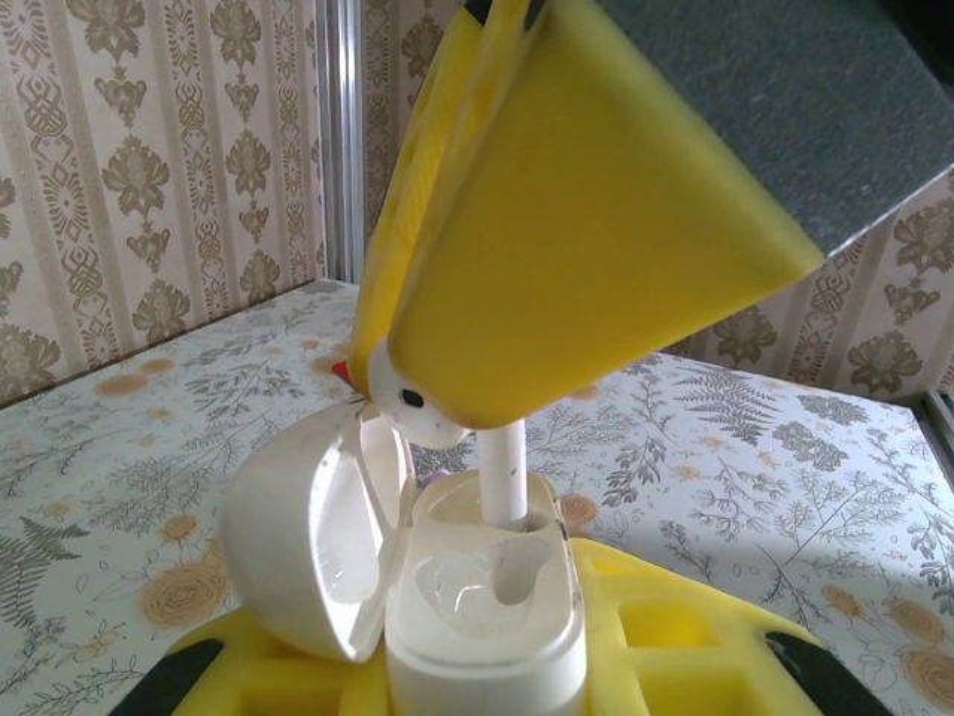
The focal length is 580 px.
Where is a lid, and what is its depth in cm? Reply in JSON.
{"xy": [319, 503], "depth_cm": 5.4}
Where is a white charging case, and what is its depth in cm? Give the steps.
Position in the image: (343, 560)
Edge pixels: (227, 493), (585, 643)
Apparent size = sqrt((585 - 227)**2 + (643 - 493)**2) = 388 px
Physical size ~ 3.7 cm
Distance from the camera = focal length * physical size / apparent size = 580 * 3.7 / 388 = 5.5 cm
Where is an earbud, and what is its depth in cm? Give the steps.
Position in the image: (422, 424)
Edge pixels: (370, 363), (449, 447)
Apparent size = sqrt((449 - 370)**2 + (447 - 363)**2) = 115 px
Physical size ~ 1.4 cm
Distance from the camera = focal length * physical size / apparent size = 580 * 1.4 / 115 = 7.1 cm
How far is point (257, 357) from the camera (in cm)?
57.0
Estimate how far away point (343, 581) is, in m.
0.055
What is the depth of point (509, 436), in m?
0.075
